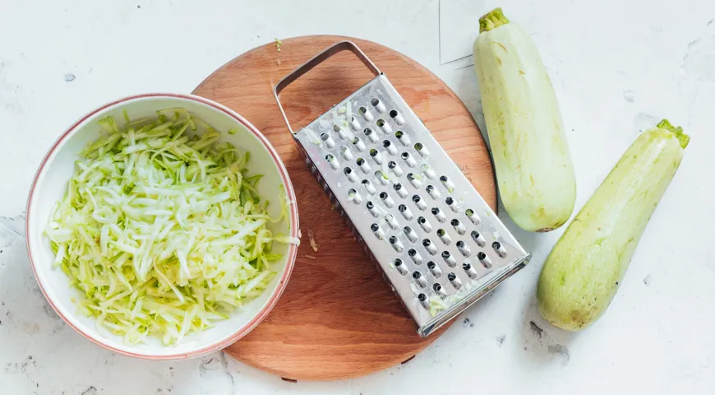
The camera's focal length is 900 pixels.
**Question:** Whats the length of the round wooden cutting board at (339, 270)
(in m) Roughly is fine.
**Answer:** It measures roughly 0.27 meters.

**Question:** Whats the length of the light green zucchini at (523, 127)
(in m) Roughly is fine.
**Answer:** It measures roughly 0.18 meters.

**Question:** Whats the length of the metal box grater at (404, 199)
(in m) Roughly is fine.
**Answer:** It measures roughly 0.22 meters.

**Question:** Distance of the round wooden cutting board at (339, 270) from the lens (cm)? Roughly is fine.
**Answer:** Estimated at 71 centimeters.

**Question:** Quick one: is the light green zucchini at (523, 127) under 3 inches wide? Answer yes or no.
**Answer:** yes

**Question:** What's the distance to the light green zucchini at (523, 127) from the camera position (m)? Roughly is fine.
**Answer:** Roughly 0.70 meters.

